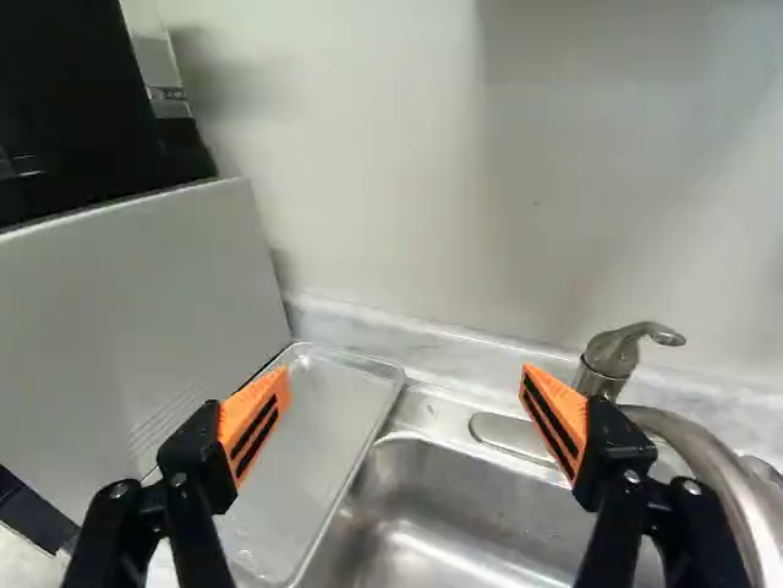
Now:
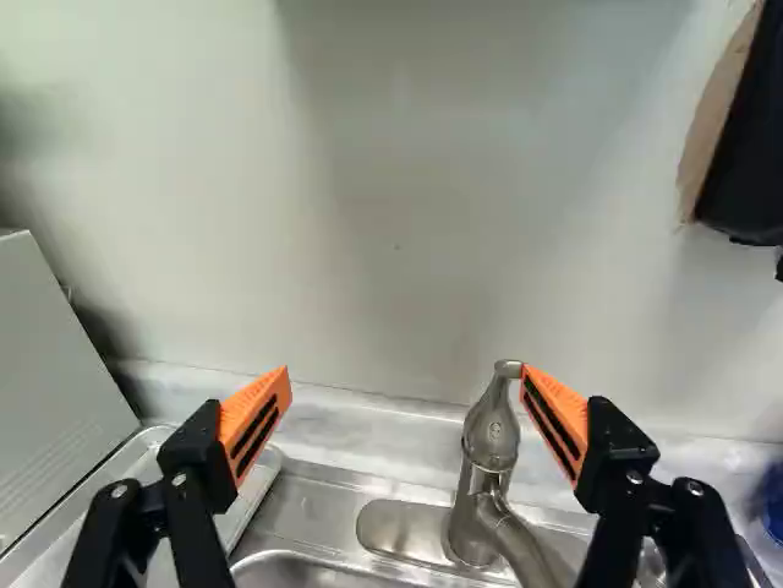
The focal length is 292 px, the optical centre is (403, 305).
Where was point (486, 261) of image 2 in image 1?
[615, 217]
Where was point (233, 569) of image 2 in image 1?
[376, 443]
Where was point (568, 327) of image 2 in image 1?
[680, 280]
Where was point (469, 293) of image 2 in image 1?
[592, 245]
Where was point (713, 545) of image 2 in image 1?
on the gripper
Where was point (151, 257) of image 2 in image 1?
[321, 206]
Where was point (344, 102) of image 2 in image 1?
[517, 79]
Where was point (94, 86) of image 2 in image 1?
[305, 63]
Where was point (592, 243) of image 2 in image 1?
[717, 205]
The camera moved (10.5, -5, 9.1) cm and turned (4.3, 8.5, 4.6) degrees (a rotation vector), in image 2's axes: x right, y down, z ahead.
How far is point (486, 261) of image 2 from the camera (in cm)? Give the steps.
Match in image 1: (615, 217)
Lens distortion: small
With the camera's turn undone = (615, 217) rotated by (-4.3, -8.5, -4.6) degrees = (546, 234)
Disparity in x = 546 - 486 = 60 px
Pixels from centre = 546 - 403 = 143 px
Depth = (focal length * move right - pixels from centre * move ahead) / disparity = (292 * 10.5 - 143 * 9.1) / 60 = (3066 - 1301.3) / 60 = 1764.7 / 60 = 29.4 cm
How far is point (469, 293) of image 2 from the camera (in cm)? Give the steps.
Match in image 1: (592, 245)
Lens distortion: small
With the camera's turn undone = (592, 245) rotated by (-4.3, -8.5, -4.6) degrees = (530, 259)
Disparity in x = 530 - 469 = 61 px
Pixels from centre = 530 - 403 = 127 px
Depth = (focal length * move right - pixels from centre * move ahead) / disparity = (292 * 10.5 - 127 * 9.1) / 61 = (3066 - 1155.7) / 61 = 1910.3 / 61 = 31.3 cm
